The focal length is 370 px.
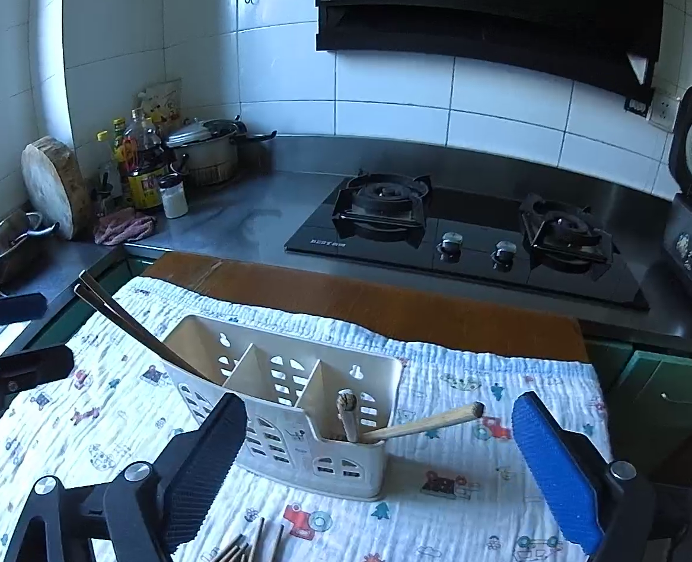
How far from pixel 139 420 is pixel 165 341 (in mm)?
170

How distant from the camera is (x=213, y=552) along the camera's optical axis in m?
0.24

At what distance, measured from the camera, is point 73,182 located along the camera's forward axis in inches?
26.88

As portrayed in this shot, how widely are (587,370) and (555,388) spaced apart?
0.226ft

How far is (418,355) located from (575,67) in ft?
2.63

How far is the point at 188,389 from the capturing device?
26.8cm

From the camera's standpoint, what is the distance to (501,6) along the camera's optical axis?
610 mm

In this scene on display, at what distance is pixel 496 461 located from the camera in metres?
0.32

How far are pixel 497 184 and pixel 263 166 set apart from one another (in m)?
0.71

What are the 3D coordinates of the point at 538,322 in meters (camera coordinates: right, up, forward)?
(0.293, -0.061, 0.500)

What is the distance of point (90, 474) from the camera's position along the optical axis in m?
0.29

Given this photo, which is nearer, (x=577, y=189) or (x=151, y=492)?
(x=151, y=492)

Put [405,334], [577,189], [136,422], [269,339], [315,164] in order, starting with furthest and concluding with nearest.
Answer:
[315,164] → [577,189] → [405,334] → [136,422] → [269,339]

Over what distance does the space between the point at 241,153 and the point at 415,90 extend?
0.58 metres

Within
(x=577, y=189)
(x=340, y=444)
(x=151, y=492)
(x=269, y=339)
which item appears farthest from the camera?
(x=577, y=189)

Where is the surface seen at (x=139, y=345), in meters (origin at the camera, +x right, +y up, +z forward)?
(-0.304, -0.089, 0.469)

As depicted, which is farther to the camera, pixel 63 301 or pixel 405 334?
pixel 63 301

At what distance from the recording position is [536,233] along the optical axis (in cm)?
69.7

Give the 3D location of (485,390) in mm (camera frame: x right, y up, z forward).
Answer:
(164, -129, 396)

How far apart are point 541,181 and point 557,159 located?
0.271ft

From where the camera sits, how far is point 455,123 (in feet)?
2.94

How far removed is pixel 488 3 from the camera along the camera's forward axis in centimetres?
61.7

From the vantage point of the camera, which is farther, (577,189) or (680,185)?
(577,189)
